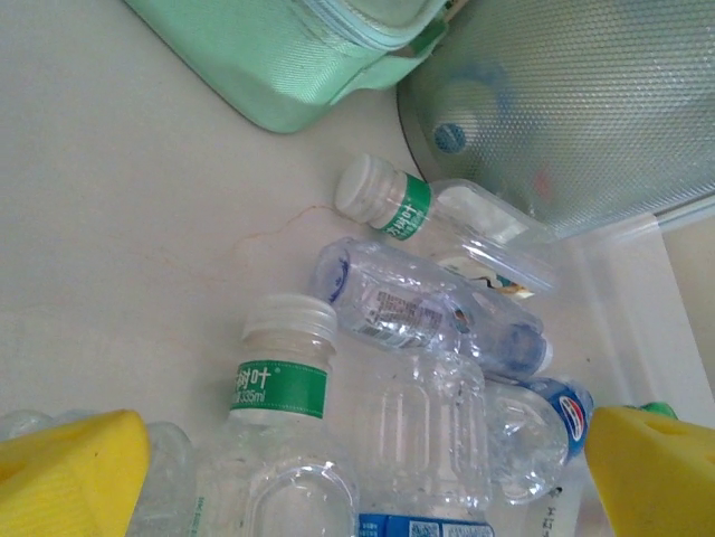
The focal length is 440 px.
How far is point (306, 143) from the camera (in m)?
0.281
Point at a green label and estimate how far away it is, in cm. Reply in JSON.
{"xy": [269, 385], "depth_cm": 16.3}
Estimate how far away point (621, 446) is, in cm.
8.2
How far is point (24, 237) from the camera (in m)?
0.166
